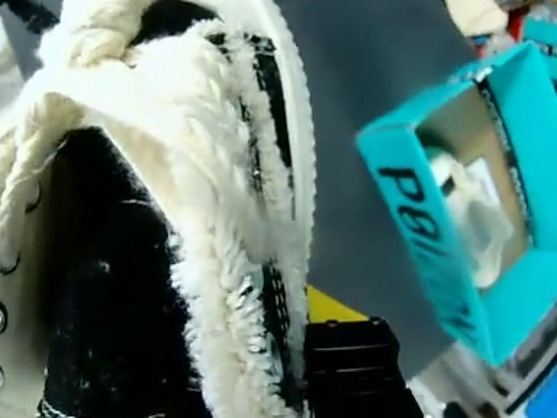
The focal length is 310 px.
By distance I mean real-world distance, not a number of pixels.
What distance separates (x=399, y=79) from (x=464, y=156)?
173 mm

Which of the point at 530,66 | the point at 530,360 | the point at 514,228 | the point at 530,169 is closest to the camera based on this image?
the point at 530,66

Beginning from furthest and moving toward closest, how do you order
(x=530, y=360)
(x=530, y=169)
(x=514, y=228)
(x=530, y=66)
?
(x=530, y=360) > (x=514, y=228) > (x=530, y=169) > (x=530, y=66)

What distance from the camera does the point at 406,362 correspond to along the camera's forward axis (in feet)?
1.611

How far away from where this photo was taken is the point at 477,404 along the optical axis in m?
0.797

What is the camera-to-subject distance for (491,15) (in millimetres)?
943

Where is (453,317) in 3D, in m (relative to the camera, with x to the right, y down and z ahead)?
(0.273, 0.179, 0.410)

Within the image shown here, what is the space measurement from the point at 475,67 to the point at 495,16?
1157 millimetres

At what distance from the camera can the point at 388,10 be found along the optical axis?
401 mm

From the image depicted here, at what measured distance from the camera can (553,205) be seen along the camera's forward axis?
387 mm

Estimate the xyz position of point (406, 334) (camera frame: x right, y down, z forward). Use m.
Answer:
(0.223, 0.228, 0.481)

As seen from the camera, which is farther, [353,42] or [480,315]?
[353,42]

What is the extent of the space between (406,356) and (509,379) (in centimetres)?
74.2

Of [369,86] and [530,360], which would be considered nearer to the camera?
[369,86]

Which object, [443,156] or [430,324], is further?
[430,324]

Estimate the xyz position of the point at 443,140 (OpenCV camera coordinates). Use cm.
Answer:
(26.5, -10.7, 43.5)

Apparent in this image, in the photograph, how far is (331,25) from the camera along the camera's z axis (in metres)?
0.396

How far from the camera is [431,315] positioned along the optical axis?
482mm

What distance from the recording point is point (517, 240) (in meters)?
0.478

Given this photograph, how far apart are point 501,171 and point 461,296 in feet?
0.897

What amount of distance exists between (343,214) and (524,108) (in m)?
0.353

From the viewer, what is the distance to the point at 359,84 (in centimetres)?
41.4

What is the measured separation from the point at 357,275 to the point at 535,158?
37.1cm
